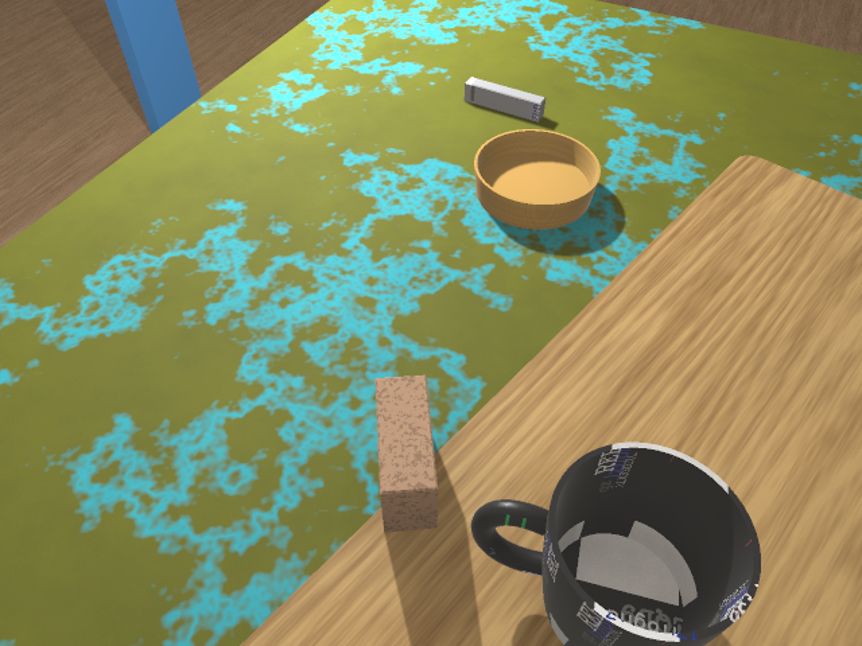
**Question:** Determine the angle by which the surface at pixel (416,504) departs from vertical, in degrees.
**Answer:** 0

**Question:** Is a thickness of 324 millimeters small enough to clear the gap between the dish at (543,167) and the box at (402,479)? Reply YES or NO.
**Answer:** NO.

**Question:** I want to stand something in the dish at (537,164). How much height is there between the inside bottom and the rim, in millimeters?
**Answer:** 17

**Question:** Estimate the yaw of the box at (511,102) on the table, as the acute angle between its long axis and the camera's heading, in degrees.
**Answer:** 62

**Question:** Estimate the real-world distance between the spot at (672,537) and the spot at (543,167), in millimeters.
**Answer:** 288

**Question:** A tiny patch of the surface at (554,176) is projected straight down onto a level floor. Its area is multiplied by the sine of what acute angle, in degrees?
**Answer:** 90

